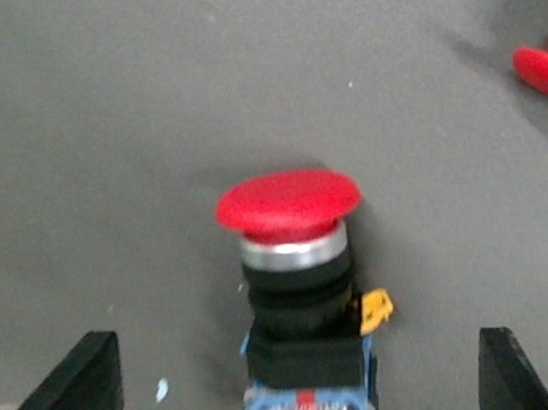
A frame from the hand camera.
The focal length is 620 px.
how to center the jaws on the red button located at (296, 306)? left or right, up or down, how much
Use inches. Left: 0.0 in; up: 0.7 in.
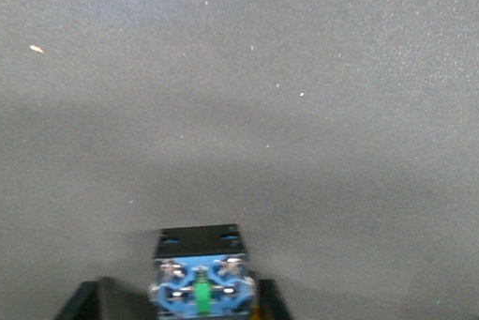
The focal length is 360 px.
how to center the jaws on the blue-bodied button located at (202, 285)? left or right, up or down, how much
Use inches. Right: 0.4 in; up: 1.0 in.
